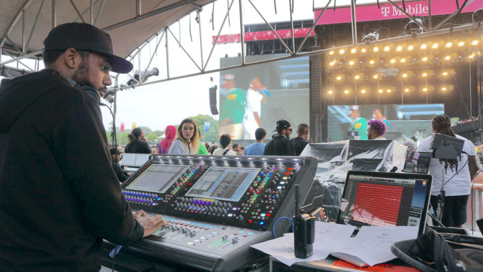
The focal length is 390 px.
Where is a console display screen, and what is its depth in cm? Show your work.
Position in the image: (223, 183)
Opposite edges: (185, 195), (259, 171)
Apparent span = √((259 - 185)² + (195 - 171)²) = 78 px
Actual span ≈ 31.4 cm
Depth = focal length · actual span / apparent span = 390 · 31.4 / 78 = 157.0 cm
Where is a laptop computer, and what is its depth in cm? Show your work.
Position in the image: (384, 201)
Opposite edges: (338, 215), (430, 189)
Apparent span = √((430 - 338)² + (215 - 189)²) = 96 px
Actual span ≈ 33.1 cm
Depth = focal length · actual span / apparent span = 390 · 33.1 / 96 = 134.5 cm
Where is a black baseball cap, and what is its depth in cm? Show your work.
Position in the image: (85, 43)
Opposite edges: (50, 30), (132, 63)
Apparent span = √((132 - 50)² + (63 - 30)²) = 88 px
Actual span ≈ 27.2 cm
Depth = focal length · actual span / apparent span = 390 · 27.2 / 88 = 120.5 cm
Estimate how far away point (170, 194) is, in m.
1.64
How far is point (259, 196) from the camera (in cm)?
143.3
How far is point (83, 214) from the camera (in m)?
1.10
